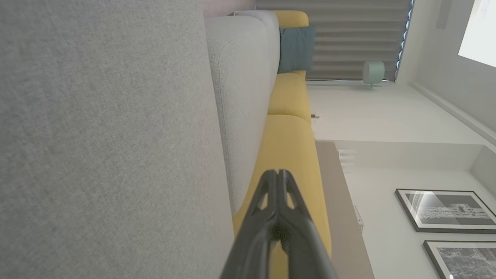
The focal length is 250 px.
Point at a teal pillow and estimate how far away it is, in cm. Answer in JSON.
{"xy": [297, 37], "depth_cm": 258.6}
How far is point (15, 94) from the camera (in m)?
0.11
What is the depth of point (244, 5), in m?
2.47
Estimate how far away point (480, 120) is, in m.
2.38
